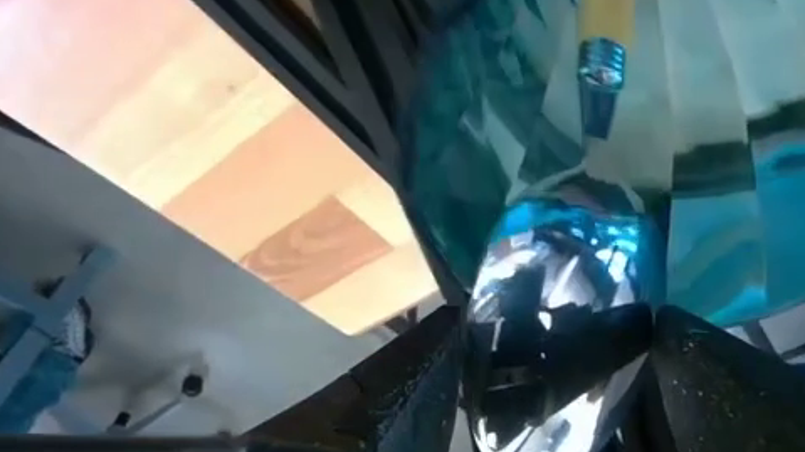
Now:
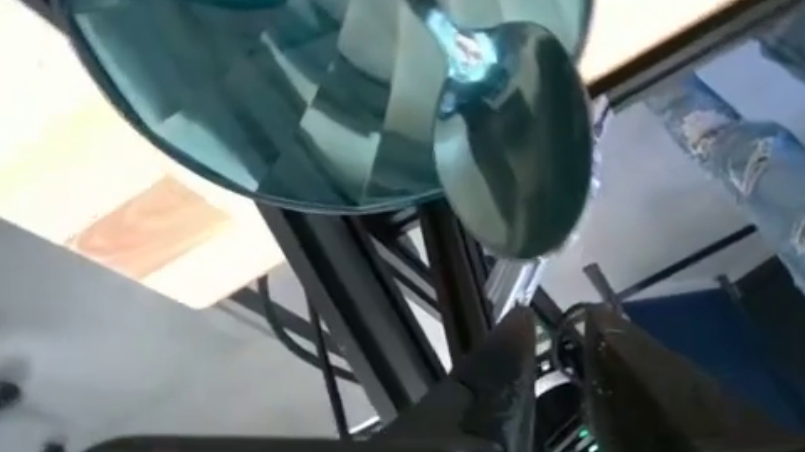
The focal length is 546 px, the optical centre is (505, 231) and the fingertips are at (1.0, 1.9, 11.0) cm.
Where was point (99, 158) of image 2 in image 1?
[271, 178]
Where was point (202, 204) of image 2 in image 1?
[361, 227]
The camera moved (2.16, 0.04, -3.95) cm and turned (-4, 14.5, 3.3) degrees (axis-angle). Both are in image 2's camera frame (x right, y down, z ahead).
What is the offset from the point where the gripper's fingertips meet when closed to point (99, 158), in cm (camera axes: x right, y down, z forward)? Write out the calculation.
Match in image 1: (271, 178)
Lens distortion: small, but the point shifts too little to triangulate reliably
Depth ≈ 26.4 cm
Right of the camera ≈ -19.9 cm
Down from the camera ≈ -3.5 cm
Offset = (right, down, depth) - fingertips = (-19.9, -3.5, 26.4) - (1.0, 1.9, 11.0) = (-20.9, -5.4, 15.4) cm
Between the fingers? no
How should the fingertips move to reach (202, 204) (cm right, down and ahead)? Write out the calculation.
Match in image 1: (361, 227)
Lens distortion: small
Corrected for the turn = (361, 227) rotated by (4, -14.5, -3.3) degrees = (197, 200)
Disparity in x = 197 - 202 = -5 px, too small to triangulate
Depth ≈ 30.1 cm
Right of the camera ≈ -16.9 cm
Down from the camera ≈ -1.5 cm
Offset = (right, down, depth) - fingertips = (-16.9, -1.5, 30.1) - (1.0, 1.9, 11.0) = (-17.9, -3.4, 19.1) cm
Between the fingers? no
